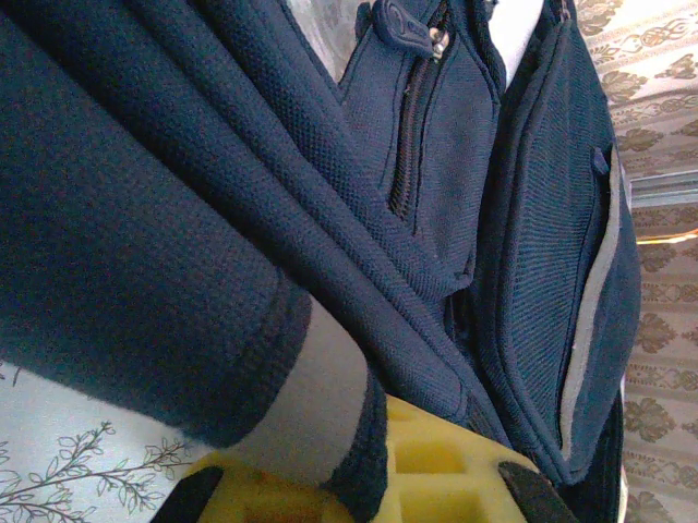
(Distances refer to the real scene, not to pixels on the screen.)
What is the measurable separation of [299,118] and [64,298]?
55 millimetres

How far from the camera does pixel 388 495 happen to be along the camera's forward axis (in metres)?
0.057

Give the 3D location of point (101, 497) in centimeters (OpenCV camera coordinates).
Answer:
(-7.8, 7.4, 13.1)

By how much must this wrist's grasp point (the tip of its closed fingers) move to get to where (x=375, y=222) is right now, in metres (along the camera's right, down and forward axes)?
(0.004, -0.044, 0.008)

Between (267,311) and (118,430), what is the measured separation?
111 mm

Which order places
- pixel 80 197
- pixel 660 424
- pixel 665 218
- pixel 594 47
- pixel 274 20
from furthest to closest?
pixel 665 218 > pixel 660 424 > pixel 594 47 > pixel 274 20 > pixel 80 197

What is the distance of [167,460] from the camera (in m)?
0.146

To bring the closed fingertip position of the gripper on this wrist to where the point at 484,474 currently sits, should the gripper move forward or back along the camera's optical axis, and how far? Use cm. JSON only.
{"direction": "back", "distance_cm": 3.3}

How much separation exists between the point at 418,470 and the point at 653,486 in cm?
77.7

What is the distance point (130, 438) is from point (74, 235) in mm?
118

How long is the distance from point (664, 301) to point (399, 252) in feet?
2.594

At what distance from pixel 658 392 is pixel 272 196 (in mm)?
810

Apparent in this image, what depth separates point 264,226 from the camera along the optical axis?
7.4 centimetres

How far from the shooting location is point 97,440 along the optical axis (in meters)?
0.131

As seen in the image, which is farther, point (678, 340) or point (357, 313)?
point (678, 340)

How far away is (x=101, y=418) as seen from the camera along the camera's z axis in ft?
0.434

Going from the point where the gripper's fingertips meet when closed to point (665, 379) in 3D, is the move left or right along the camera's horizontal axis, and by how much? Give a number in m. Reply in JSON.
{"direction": "right", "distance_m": 0.498}

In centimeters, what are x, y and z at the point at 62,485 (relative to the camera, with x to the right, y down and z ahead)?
(-8.6, 6.6, 12.4)

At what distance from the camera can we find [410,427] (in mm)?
75

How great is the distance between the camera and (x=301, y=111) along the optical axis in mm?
85

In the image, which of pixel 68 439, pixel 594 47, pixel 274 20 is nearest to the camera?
pixel 274 20

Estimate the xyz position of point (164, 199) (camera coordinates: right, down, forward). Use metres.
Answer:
(-0.024, -0.008, 0.053)

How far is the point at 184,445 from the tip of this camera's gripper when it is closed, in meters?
0.090

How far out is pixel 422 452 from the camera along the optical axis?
2.85 inches

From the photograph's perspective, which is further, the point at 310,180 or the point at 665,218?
the point at 665,218

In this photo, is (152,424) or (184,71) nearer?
(184,71)

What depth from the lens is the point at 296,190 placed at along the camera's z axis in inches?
3.17
